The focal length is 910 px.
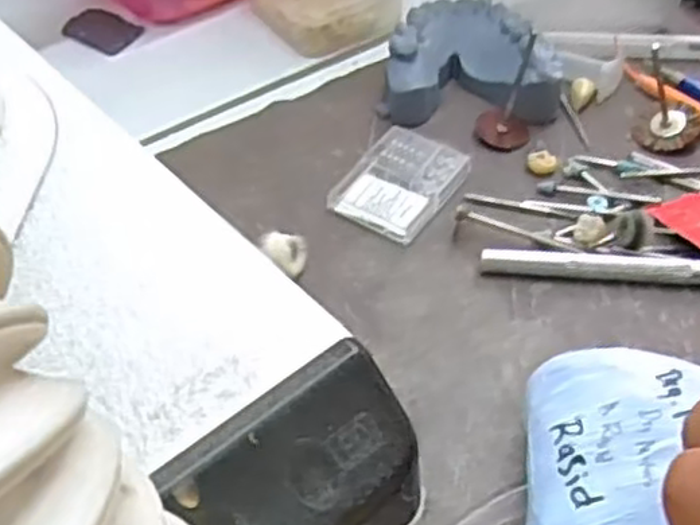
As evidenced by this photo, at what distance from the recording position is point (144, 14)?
399 millimetres

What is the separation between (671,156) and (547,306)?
88mm

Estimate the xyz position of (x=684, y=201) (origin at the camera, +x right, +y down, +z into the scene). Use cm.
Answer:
(11.5, -2.1, 31.0)

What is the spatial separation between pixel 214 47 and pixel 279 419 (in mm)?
244

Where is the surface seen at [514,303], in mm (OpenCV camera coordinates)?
(53, 13, 289)

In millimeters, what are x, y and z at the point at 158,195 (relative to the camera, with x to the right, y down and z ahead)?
(-49, -17, 232)

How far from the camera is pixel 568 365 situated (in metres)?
0.24

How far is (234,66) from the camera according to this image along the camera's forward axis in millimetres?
380

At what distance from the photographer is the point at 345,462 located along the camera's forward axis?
0.621 feet

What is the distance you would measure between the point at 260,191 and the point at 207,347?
13.7cm

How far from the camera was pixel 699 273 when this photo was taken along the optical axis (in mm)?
288

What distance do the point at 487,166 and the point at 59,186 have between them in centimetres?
16.0

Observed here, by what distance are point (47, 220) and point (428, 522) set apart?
12.5cm

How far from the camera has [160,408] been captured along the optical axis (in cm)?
18.6

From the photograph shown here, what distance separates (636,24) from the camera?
0.39 meters

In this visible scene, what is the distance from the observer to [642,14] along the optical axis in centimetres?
39.1

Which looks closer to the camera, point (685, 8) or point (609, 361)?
point (609, 361)

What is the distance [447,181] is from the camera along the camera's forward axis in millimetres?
322

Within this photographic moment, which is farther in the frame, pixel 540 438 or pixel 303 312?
pixel 540 438

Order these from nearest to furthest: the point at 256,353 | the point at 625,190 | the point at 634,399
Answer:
the point at 256,353
the point at 634,399
the point at 625,190

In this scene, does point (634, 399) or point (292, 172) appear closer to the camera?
point (634, 399)

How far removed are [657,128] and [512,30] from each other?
6.8cm

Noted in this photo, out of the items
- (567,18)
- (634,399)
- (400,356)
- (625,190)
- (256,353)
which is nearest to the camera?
(256,353)
